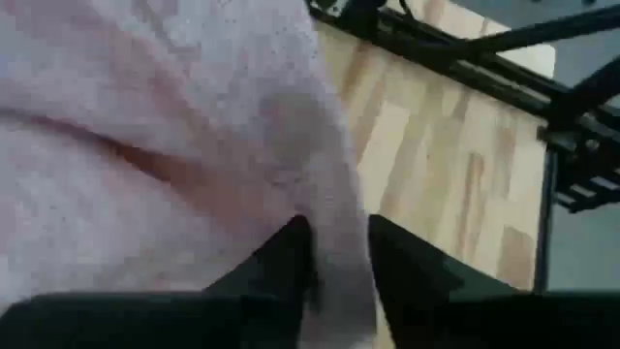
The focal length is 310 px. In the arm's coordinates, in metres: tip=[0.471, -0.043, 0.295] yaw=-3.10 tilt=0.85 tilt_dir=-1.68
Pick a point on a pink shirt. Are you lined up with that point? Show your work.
Pink shirt: pixel (333, 223)
Going straight down, the gripper lands at: (341, 232)
Gap right in the image ≈ -0.006 m
Gap up in the image ≈ -0.003 m
Image right, in the arm's axes = (cos(yaw), sin(yaw)) = (cos(-3.10), sin(-3.10)) = (-0.999, -0.042)
Image up, in the arm's axes = (-sin(yaw), cos(yaw)) = (0.042, -0.999)
Move = gap right × image right + gap up × image up = -0.006 × (-0.999, -0.042) + (-0.003) × (0.042, -0.999) = (0.006, 0.003) m
Goal = tip + move = (0.471, -0.043) + (0.006, 0.003) = (0.477, -0.040) m
Length of the move = √(0.006² + 0.003²) = 0.007 m
Lined up (within 0.02 m)? 0.007 < 0.02, so yes
